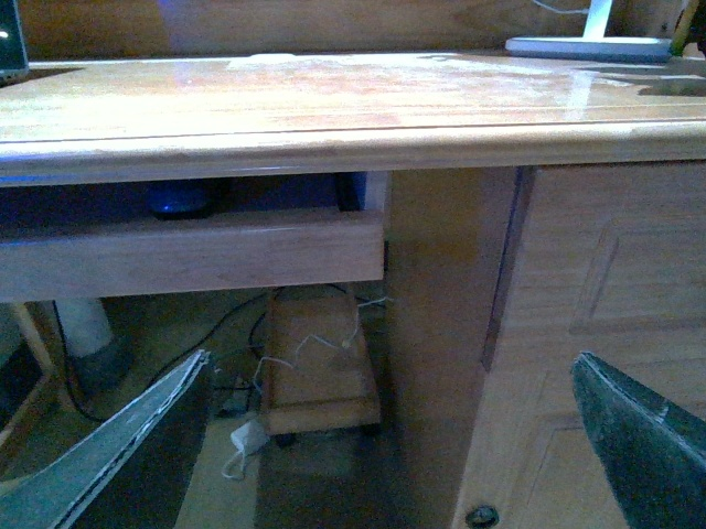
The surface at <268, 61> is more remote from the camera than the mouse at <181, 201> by 29.4 centimeters.
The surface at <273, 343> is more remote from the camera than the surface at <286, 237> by 78.5 centimeters.
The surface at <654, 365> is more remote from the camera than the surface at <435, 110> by 10.0 centimeters.
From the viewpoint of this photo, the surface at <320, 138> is 25.8 centimeters away.
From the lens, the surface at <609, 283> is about 34.7 centimeters away.
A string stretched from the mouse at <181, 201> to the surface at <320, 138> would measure 10.3 centimeters.
